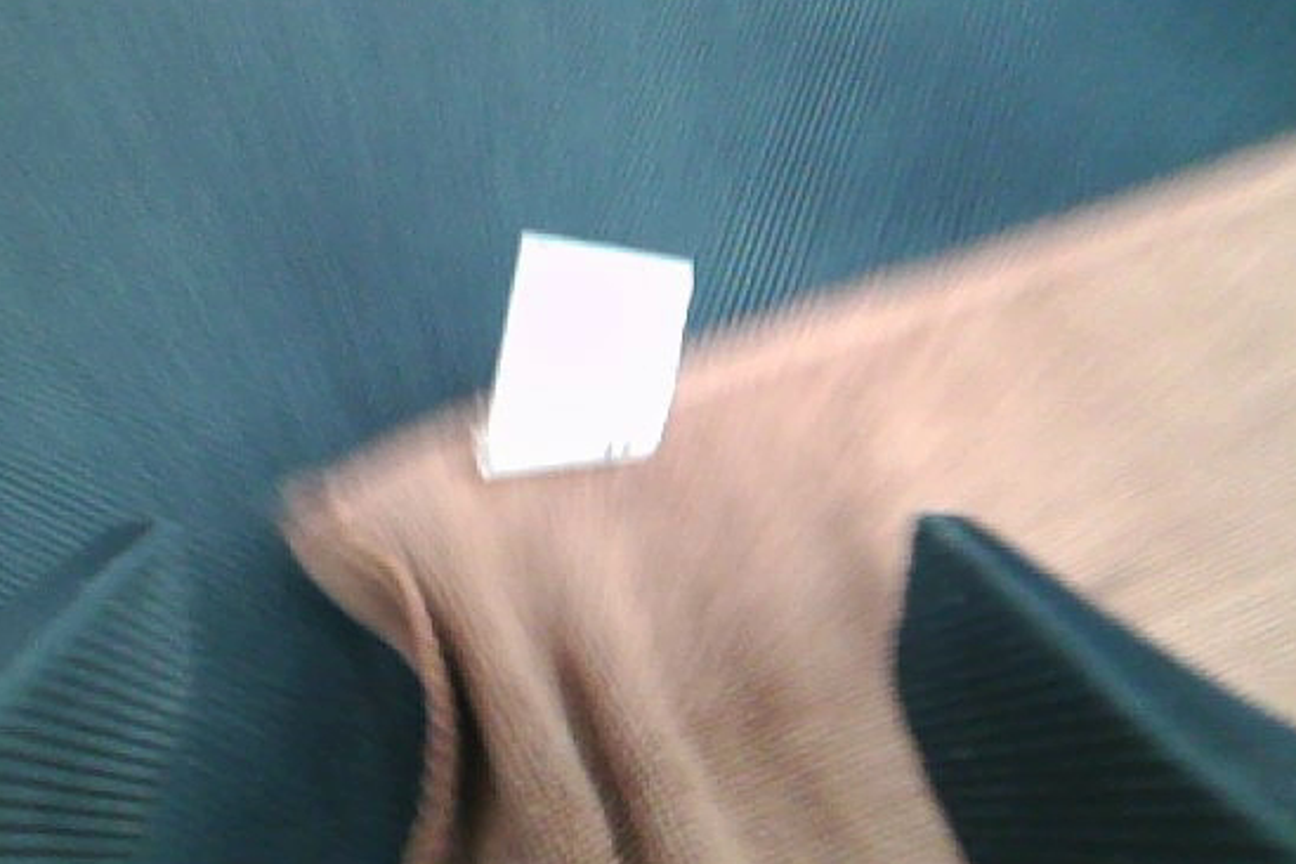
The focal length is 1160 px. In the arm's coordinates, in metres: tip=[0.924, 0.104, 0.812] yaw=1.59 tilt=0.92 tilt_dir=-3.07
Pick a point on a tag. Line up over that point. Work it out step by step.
Tag: pixel (591, 341)
Where the gripper would land: (568, 755)
Gap right in the image ~ 0.005 m
Gap up in the image ~ 0.075 m
Image right, in the arm's axes = (cos(yaw), sin(yaw)) = (cos(1.59), sin(1.59)) = (-0.019, 1.000)
Image up, in the arm's axes = (-sin(yaw), cos(yaw)) = (-1.000, -0.019)
Move = gap right * image right + gap up * image up = 0.005 * (-0.019, 1.000) + 0.075 * (-1.000, -0.019) = (-0.075, 0.004) m
New position = tip + move = (0.924, 0.104) + (-0.075, 0.004) = (0.849, 0.108) m
Distance to move = sqrt((-0.075)**2 + 0.004**2) = 0.075 m
Lined up before the move (within 0.02 m)? 0.075 >= 0.02, so no
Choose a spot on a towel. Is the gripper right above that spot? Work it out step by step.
Towel: pixel (650, 643)
Where the gripper would land: (568, 755)
Gap right in the image ~ 0.014 m
Gap up in the image ~ 0.018 m
Image right, in the arm's axes = (cos(yaw), sin(yaw)) = (cos(1.59), sin(1.59)) = (-0.019, 1.000)
Image up, in the arm's axes = (-sin(yaw), cos(yaw)) = (-1.000, -0.019)
Move = gap right * image right + gap up * image up = 0.014 * (-0.019, 1.000) + 0.018 * (-1.000, -0.019) = (-0.018, 0.014) m
New position = tip + move = (0.924, 0.104) + (-0.018, 0.014) = (0.906, 0.118) m
Distance to move = sqrt((-0.018)**2 + 0.014**2) = 0.023 m
Lined up (within 0.02 m)? 0.023 >= 0.02, so no
